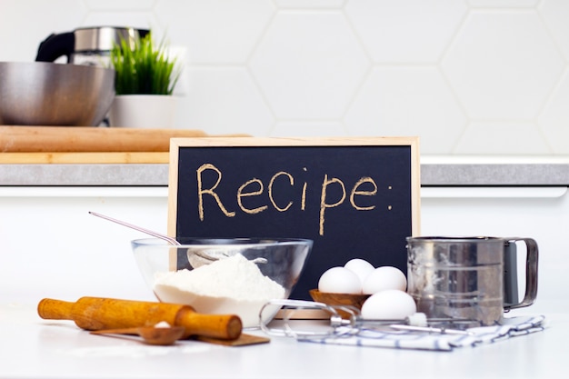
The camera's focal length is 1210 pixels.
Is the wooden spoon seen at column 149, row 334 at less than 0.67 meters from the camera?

no

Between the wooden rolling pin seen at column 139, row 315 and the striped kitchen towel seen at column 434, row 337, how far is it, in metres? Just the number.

0.30

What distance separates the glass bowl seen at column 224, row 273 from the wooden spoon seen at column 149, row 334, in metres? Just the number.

0.13

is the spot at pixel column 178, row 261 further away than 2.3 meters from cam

no

